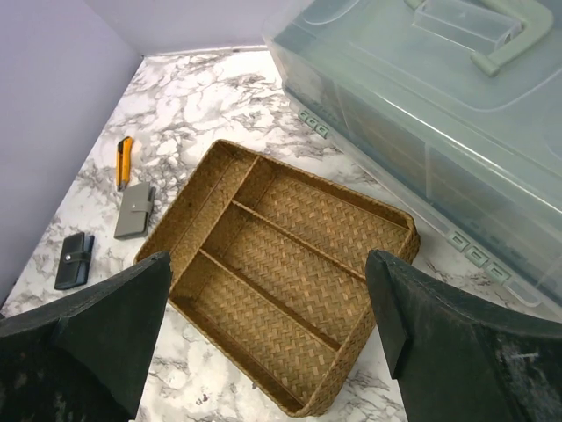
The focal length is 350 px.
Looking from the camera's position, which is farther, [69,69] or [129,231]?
[69,69]

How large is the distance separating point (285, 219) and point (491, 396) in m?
0.461

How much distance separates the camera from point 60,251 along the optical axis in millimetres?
742

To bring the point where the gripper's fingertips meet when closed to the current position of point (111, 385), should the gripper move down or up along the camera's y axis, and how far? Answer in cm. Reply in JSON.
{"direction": "down", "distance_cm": 3.0}

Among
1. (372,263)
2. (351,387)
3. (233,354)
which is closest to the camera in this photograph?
(372,263)

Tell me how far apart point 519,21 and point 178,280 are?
46.9cm

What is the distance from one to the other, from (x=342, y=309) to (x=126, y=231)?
0.431m

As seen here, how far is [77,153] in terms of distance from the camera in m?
0.872

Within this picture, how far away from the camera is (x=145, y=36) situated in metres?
0.864

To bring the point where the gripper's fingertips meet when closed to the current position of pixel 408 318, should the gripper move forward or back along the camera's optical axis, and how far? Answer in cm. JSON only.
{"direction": "back", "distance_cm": 4.1}

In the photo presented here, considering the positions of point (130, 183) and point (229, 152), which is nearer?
point (229, 152)

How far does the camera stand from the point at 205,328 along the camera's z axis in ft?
1.514

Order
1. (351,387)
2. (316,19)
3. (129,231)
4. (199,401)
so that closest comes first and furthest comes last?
(316,19), (351,387), (199,401), (129,231)

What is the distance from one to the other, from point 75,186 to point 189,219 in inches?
16.05

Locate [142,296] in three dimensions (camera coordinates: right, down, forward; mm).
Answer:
(-49, 29, 119)

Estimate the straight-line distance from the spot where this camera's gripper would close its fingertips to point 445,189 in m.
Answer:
0.197

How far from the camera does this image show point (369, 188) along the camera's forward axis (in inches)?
19.19

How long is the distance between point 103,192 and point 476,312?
81.2 cm

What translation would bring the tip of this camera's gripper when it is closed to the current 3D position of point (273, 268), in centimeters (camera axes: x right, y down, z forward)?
(-0.9, 6.0, 35.1)

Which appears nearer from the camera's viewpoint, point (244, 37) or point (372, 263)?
point (372, 263)

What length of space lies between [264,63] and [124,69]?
47.3cm

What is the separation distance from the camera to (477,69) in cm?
25.2

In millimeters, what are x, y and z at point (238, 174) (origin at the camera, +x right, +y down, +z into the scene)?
(-79, -68, 599)

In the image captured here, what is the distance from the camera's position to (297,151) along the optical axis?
56.7cm

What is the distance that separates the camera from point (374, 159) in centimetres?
36.5

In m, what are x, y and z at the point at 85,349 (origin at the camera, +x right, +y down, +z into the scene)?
(-0.050, 0.034, 0.086)

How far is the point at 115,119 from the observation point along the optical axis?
33.61 inches
